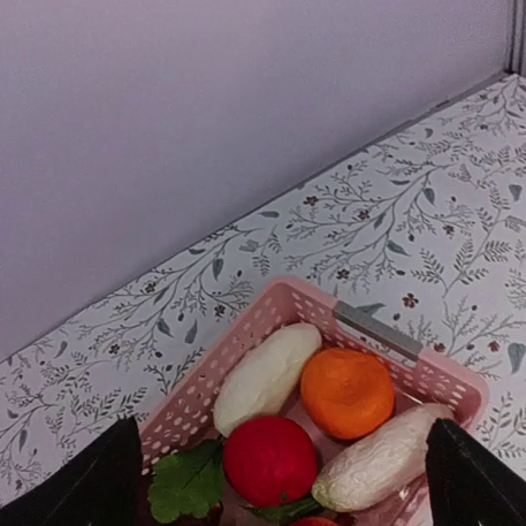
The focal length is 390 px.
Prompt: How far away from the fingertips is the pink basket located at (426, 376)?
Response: 22.6 cm

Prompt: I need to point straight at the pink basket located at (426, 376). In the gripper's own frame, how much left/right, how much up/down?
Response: right 11.1 cm / down 12.8 cm

